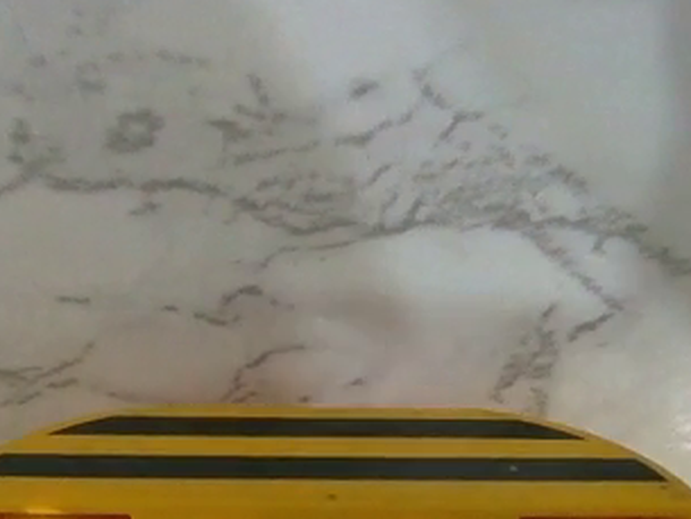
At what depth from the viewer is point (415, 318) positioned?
0.308 feet

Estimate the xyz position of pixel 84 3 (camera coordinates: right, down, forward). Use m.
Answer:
(-0.025, -0.024, 0.084)

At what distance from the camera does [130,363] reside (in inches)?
3.68

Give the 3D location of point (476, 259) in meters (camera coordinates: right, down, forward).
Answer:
(0.013, 0.000, 0.093)

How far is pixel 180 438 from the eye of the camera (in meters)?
0.083

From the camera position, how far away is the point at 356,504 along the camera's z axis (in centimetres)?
7.2

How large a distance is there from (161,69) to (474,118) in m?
0.031

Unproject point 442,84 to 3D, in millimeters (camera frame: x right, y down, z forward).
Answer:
(9, -17, 88)

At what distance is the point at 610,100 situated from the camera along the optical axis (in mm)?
89

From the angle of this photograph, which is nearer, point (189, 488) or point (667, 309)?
point (189, 488)

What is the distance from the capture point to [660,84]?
89mm

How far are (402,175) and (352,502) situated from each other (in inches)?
1.34

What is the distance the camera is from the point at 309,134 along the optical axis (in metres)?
0.088

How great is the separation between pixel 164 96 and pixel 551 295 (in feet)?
0.146

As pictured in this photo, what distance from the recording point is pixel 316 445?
0.272 feet

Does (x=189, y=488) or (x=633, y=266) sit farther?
(x=633, y=266)

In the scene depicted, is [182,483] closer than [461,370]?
Yes

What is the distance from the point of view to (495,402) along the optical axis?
9.7cm

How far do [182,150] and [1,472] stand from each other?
0.115 ft

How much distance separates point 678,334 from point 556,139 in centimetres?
2.5
